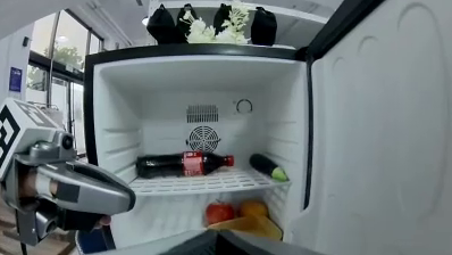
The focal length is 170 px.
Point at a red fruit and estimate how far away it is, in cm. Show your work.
Pixel: (220, 214)
Edge pixels: (204, 214), (234, 214)
Size in pixels = 234 - 204 = 30 px
Actual size: about 8.2 cm
Depth = focal length * actual size / size in pixels = 170 * 8.2 / 30 = 46.5 cm
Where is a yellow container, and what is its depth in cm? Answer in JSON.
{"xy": [262, 225], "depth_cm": 43.1}
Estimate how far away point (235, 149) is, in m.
0.502
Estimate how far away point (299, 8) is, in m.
1.806
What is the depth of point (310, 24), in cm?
104.8
